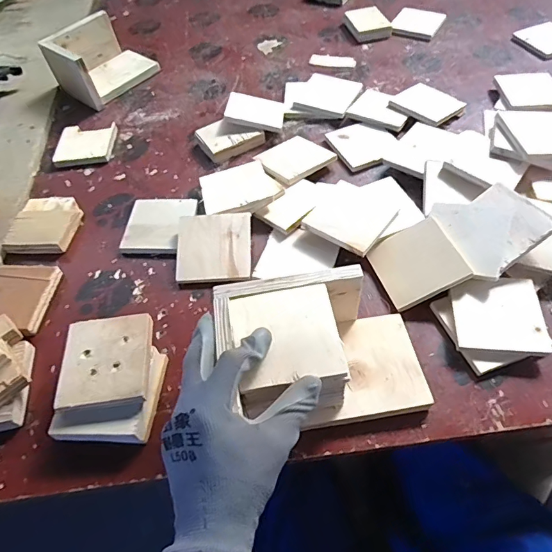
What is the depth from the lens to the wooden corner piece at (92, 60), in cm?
80.5
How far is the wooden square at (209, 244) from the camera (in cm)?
54.3
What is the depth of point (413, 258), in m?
0.501
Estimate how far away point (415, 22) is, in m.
0.871
